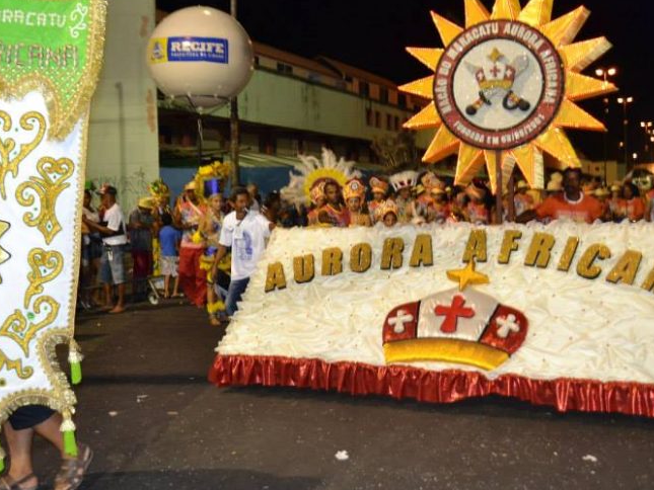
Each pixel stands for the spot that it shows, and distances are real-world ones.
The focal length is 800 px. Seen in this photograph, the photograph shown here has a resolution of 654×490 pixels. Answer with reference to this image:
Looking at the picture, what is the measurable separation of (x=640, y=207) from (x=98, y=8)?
12541 millimetres

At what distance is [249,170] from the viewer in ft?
81.5

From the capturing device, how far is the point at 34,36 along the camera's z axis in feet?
12.8

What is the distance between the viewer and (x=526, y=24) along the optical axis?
23.1ft

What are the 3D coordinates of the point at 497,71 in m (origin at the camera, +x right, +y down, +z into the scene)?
(1.54, -1.57, 7.25)

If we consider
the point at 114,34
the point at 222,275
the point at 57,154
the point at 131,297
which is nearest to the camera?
the point at 57,154

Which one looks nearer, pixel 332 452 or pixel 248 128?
pixel 332 452

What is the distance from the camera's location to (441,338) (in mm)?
6791

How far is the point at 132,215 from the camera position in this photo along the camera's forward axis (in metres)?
14.8

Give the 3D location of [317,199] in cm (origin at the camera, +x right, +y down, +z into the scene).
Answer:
(-12, -58, 1024)

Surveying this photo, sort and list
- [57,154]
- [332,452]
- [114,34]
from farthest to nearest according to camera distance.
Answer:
[114,34]
[332,452]
[57,154]

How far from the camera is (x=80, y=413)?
671 centimetres

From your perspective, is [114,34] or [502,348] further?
[114,34]

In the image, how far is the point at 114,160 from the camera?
24.1 metres

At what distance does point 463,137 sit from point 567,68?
3.54 ft

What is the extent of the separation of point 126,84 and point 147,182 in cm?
304

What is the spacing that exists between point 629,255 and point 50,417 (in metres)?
4.56

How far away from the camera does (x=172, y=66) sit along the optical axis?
33.8ft

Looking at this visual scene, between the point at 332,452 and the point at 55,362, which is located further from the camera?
the point at 332,452

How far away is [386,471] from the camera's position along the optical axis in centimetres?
517

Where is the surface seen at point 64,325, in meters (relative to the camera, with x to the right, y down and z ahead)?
(-1.35, 0.41, 4.08)

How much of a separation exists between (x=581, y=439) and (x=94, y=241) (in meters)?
9.94

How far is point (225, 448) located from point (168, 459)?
0.41 m
